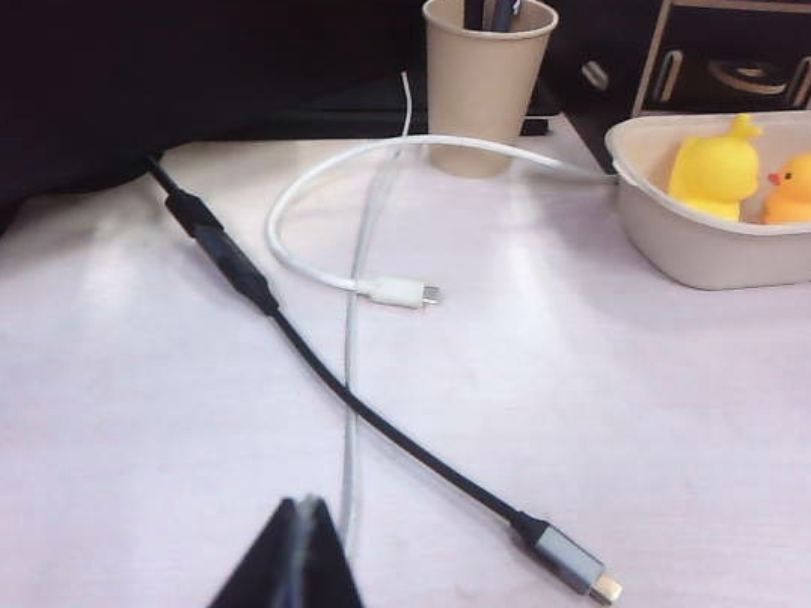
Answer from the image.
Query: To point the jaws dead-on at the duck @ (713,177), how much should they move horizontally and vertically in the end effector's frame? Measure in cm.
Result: Shift 18.2cm right and 6.1cm down.
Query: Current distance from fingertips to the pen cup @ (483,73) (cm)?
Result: Approximately 31.2cm.
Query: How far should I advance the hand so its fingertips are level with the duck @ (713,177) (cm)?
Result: Estimated 26.5cm.
